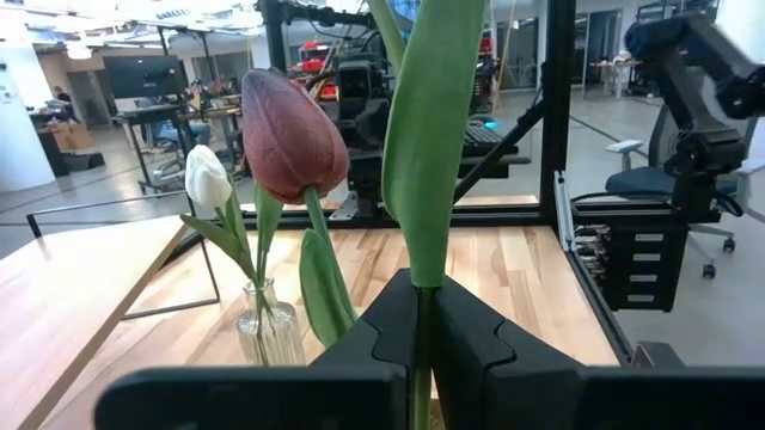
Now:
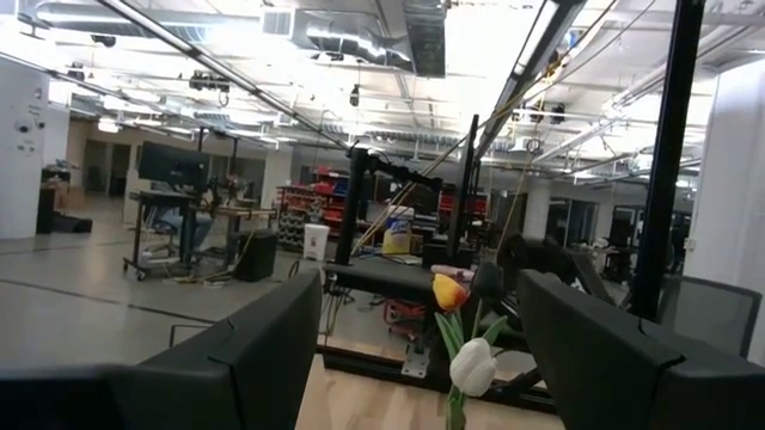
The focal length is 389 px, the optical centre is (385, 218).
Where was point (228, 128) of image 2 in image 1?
[198, 22]
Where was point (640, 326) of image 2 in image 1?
on the gripper
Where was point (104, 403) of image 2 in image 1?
on the gripper
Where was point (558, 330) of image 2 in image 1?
on the gripper
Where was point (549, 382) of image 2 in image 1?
on the gripper
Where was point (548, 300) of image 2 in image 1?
on the gripper
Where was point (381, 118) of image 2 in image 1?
out of view
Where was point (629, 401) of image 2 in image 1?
on the gripper
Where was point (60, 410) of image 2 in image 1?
on the gripper
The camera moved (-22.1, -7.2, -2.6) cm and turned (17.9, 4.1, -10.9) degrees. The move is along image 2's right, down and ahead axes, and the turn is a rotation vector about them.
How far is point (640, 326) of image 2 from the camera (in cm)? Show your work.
Match in image 1: it moves with the camera, so can't triangulate
Depth by eye ≈ 7.0 cm
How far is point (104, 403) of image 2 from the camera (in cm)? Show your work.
Match in image 1: it moves with the camera, so can't triangulate
Depth by eye ≈ 3.5 cm
